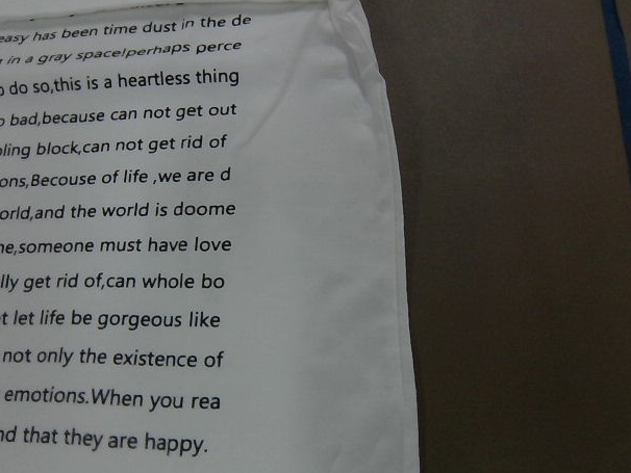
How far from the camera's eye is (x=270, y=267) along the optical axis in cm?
28.1

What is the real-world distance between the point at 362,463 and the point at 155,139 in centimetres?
23.0

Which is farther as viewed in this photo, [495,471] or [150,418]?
[150,418]

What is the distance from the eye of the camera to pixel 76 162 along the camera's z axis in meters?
0.32

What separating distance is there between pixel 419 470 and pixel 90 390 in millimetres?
188

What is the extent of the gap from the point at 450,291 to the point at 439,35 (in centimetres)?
16.3

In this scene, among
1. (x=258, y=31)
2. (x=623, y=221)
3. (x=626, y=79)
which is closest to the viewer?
(x=623, y=221)

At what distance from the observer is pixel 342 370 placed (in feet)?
0.86

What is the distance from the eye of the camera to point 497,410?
24.8 cm

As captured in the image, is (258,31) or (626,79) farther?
(258,31)

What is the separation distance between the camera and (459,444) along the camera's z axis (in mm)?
247

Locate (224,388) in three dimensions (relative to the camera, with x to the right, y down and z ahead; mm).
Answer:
(-51, 85, 267)

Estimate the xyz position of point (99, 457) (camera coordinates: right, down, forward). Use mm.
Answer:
(-120, 123, 267)

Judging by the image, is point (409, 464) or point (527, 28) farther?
point (527, 28)

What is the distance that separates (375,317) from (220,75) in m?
0.19

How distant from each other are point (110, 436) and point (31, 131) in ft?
0.68

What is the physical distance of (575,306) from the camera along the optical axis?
0.26 meters

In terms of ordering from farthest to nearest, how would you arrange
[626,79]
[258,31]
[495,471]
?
[258,31] → [626,79] → [495,471]

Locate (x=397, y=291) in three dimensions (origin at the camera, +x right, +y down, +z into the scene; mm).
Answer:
(45, 31, 268)

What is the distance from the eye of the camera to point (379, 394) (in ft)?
0.84

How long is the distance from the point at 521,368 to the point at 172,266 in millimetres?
203

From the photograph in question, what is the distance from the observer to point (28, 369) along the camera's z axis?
284 millimetres

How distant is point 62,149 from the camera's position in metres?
0.32
